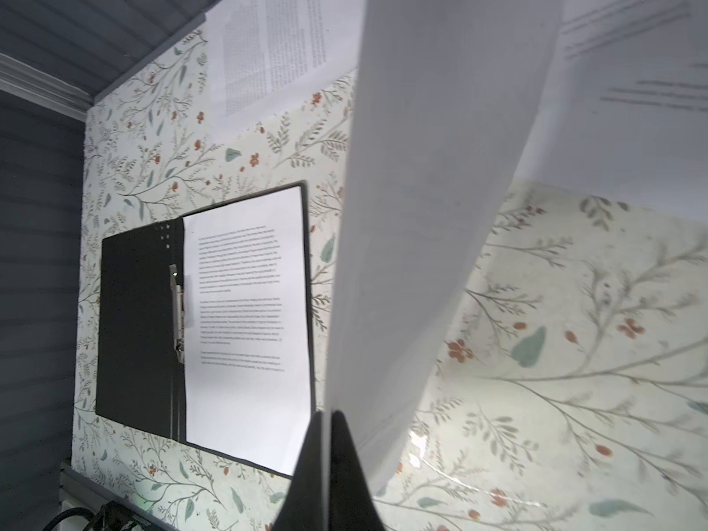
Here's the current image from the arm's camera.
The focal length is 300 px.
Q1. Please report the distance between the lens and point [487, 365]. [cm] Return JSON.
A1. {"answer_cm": 25.1}

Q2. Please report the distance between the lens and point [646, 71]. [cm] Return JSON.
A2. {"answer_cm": 21.7}

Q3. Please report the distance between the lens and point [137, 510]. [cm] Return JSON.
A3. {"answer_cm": 45.3}

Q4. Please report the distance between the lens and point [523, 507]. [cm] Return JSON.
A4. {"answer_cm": 23.6}

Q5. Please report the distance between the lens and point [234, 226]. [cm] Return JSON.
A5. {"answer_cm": 37.7}

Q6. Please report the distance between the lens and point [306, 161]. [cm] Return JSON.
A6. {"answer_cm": 33.9}

